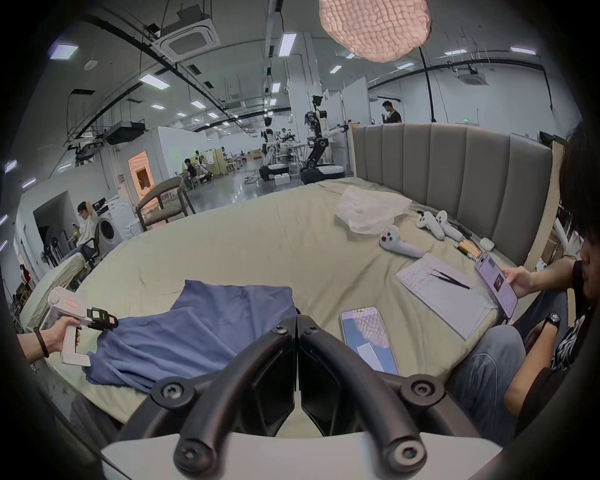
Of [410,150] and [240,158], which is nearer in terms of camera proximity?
[410,150]

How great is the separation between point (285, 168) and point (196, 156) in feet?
15.958

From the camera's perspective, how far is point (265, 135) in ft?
11.634

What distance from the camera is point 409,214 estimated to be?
590 mm

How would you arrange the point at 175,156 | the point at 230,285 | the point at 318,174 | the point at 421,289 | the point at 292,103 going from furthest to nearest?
1. the point at 175,156
2. the point at 292,103
3. the point at 318,174
4. the point at 230,285
5. the point at 421,289

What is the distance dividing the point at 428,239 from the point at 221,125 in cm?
854.3

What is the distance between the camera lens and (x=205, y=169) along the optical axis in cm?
636.0

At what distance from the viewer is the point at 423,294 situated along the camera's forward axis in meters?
0.299

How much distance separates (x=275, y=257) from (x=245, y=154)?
7543 millimetres

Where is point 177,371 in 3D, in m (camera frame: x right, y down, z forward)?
(-0.227, 0.243, 0.216)

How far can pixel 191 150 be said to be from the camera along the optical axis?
6.467m

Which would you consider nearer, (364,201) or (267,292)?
(267,292)

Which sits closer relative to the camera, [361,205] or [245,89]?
[361,205]

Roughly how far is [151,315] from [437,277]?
0.717m

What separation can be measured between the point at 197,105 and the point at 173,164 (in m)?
2.666

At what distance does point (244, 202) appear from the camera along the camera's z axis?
103.5 cm

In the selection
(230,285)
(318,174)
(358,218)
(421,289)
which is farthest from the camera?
(318,174)

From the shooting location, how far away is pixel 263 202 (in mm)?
973

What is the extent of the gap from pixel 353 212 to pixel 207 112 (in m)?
8.646

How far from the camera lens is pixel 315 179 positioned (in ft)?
8.487

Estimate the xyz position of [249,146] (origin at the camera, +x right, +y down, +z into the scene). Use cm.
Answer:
(-218.8, -405.9, 676.0)

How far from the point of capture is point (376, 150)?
83.6 centimetres

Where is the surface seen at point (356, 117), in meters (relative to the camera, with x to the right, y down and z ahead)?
(0.951, -2.111, 2.470)
